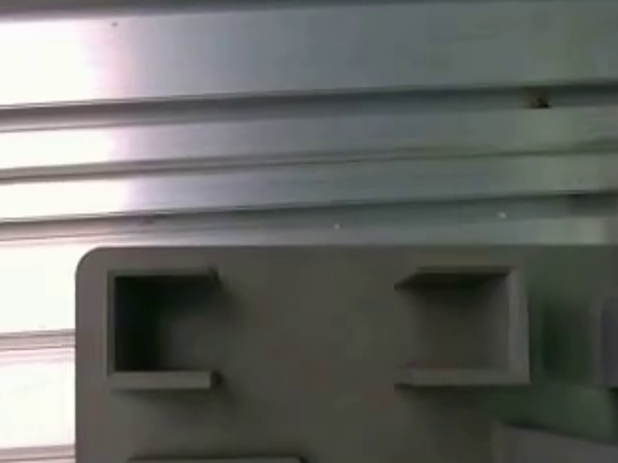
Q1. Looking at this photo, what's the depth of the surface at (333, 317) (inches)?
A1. Around 10.6 in.

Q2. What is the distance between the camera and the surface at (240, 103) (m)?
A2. Its depth is about 0.284 m.

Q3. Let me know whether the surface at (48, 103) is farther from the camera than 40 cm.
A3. No.

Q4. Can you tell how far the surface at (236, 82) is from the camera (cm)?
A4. The surface at (236, 82) sits about 28.4 cm away.

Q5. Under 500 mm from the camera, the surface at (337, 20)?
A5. Yes.

